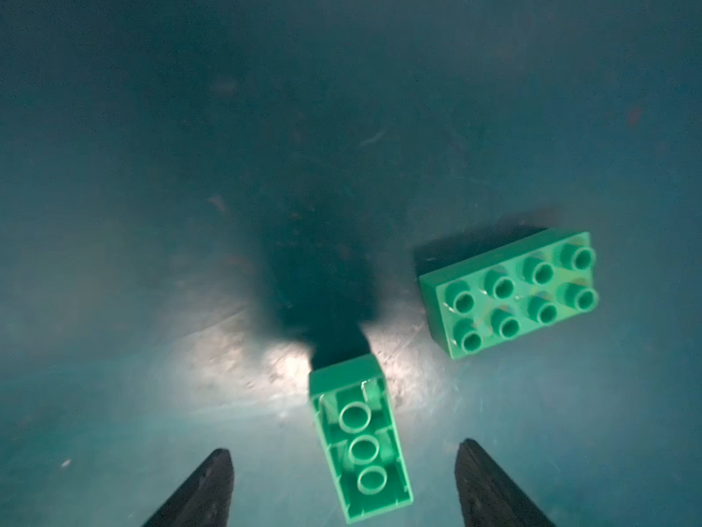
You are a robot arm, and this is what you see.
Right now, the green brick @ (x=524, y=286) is 3.6 inches from the gripper tips.
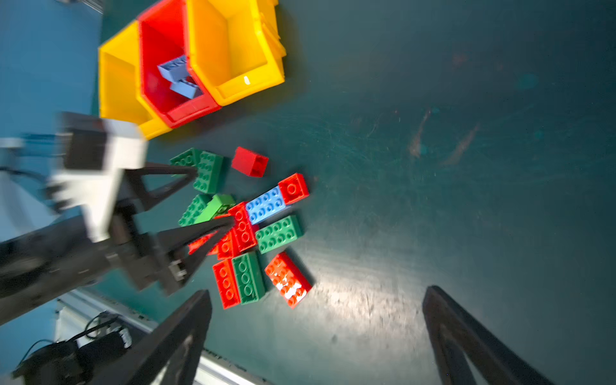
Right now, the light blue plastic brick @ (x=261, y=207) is 9.4 inches from the gripper tips.
